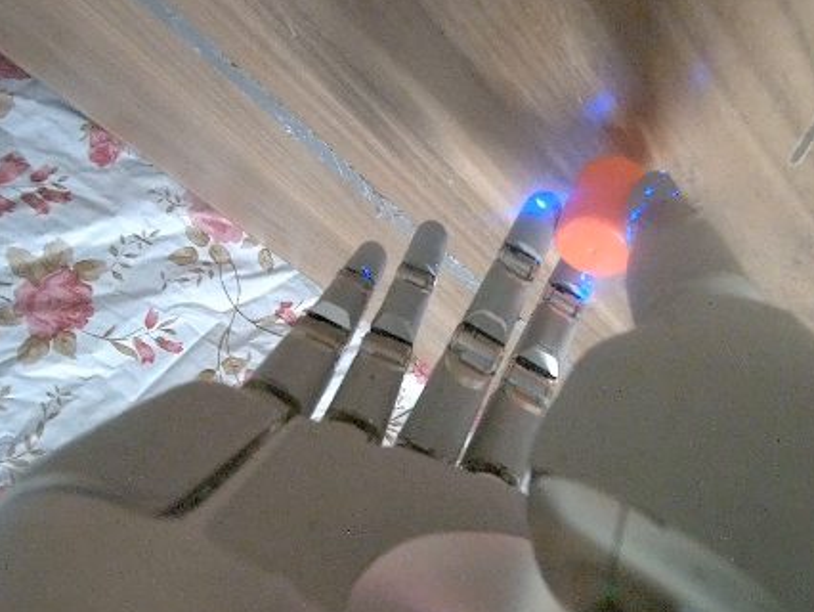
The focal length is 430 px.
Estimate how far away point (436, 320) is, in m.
0.389
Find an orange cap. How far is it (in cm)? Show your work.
Location: (604, 211)
Edges: (588, 272), (607, 155)
Span in pixels = sqrt((607 - 588)^2 + (272 - 155)^2) = 119 px
True span ≈ 3.7 cm
Distance = focal length * true span / span in pixels = 430 * 3.7 / 119 = 13.4 cm
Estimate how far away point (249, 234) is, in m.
0.446
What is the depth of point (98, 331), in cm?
39.6
